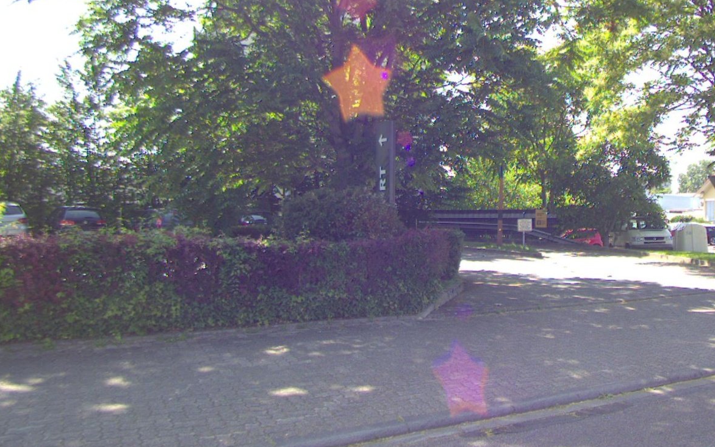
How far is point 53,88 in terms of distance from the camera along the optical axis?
2752 cm

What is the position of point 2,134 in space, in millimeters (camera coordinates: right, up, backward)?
(-15122, 3685, -27998)

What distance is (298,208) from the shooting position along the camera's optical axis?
347 inches

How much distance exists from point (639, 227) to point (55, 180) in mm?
25585

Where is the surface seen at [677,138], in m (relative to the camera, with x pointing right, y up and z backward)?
(9.84, 2.52, -17.42)

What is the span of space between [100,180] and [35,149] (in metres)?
2.99

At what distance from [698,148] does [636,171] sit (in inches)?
310

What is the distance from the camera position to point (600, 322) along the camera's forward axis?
8.07 m

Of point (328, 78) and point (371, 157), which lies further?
point (328, 78)

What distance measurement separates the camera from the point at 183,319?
728cm

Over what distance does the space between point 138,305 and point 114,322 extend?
0.93 ft

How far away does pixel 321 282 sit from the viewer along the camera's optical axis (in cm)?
791

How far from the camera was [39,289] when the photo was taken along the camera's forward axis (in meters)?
6.59

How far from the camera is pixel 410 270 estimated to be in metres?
8.48

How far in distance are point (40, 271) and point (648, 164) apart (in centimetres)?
2496

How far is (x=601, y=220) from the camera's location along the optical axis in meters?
28.3

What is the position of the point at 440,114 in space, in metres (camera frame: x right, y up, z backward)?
(1.42, 1.76, -10.03)

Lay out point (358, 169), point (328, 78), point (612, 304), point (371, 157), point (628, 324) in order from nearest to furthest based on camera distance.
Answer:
point (628, 324)
point (612, 304)
point (371, 157)
point (358, 169)
point (328, 78)

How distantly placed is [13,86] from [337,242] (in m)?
26.3

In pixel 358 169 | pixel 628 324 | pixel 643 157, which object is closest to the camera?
pixel 628 324

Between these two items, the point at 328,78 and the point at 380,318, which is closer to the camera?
the point at 380,318

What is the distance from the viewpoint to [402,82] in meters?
11.3
